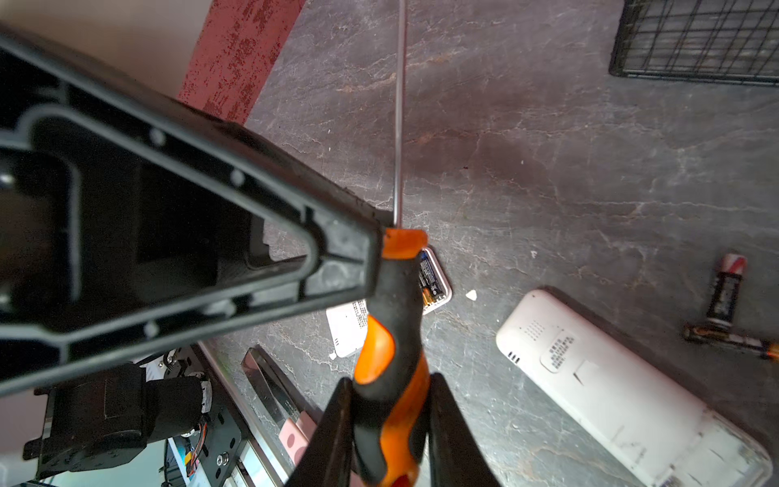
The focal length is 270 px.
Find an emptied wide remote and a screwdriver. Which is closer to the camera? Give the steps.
Emptied wide remote: at (680, 447), depth ≈ 15.0 cm
Screwdriver: at (390, 418), depth ≈ 7.6 cm
Depths: 7.6 < 15.0
Closer: screwdriver
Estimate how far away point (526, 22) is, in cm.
28.5
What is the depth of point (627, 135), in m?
0.215
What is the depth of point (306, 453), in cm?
6.1
